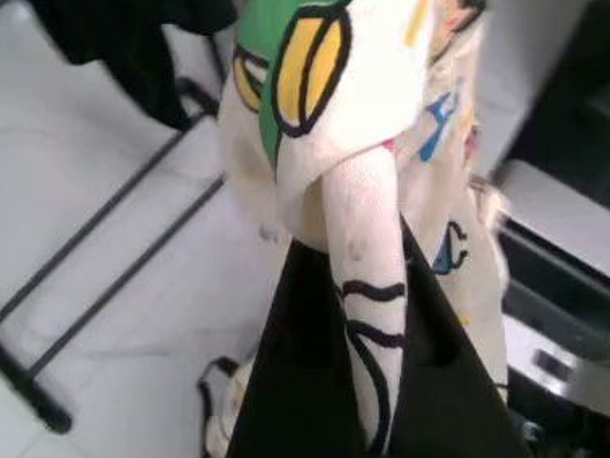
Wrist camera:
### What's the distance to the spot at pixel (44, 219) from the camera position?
Roughly 1.210 m.

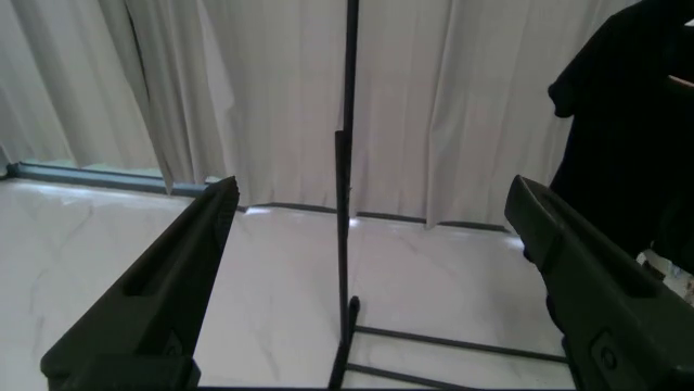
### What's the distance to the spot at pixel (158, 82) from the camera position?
Roughly 1.555 m.

